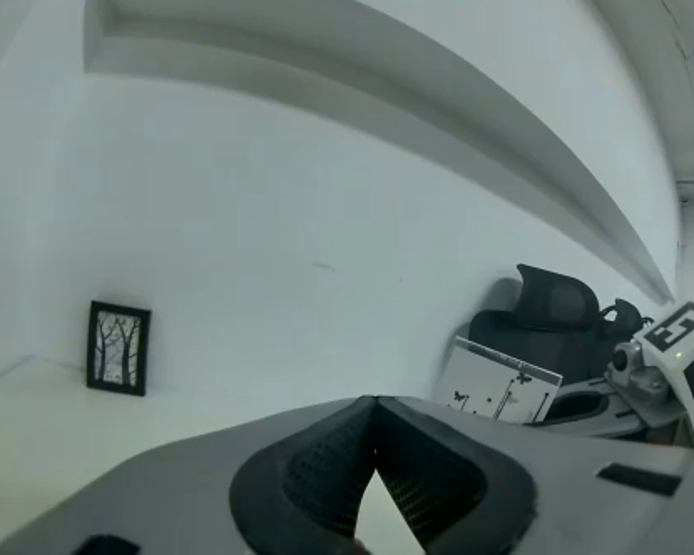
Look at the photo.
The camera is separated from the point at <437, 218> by 565 millimetres.
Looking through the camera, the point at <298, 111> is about 443 millimetres away.
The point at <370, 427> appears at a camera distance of 102 millimetres.
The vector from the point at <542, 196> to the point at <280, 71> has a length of 872 millimetres.
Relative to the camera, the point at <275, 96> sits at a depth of 425 millimetres.
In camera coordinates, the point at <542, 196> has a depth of 701 millimetres.
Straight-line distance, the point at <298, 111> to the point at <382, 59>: 210 millimetres.
